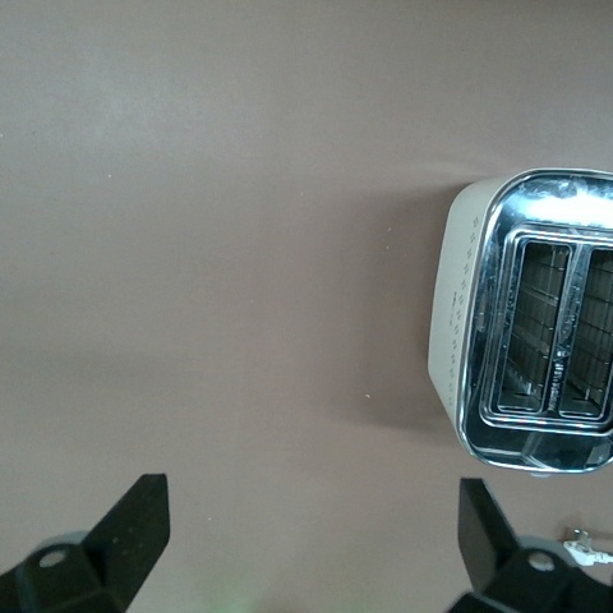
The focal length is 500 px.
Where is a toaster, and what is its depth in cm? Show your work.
Location: (556, 262)
Edge pixels: (518, 467), (572, 171)
Span in pixels = √((572 - 518)² + (467 - 171)²) = 301 px
Physical span ≈ 24.4 cm
Distance = focal length · physical span / span in pixels = 500 · 24.4 / 301 = 40.5 cm
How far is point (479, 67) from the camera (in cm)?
52.2
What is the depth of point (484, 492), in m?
0.14
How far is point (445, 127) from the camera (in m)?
0.53
